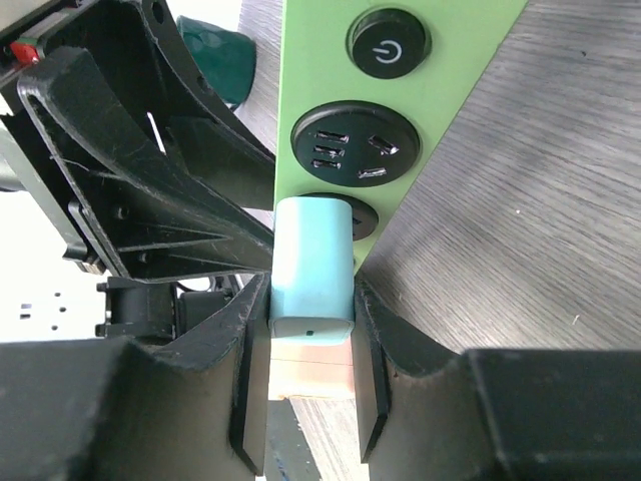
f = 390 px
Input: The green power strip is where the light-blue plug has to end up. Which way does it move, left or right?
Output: right
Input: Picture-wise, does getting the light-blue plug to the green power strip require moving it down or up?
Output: up
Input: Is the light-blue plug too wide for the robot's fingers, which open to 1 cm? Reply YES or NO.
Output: YES.
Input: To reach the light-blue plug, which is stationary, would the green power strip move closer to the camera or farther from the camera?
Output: farther
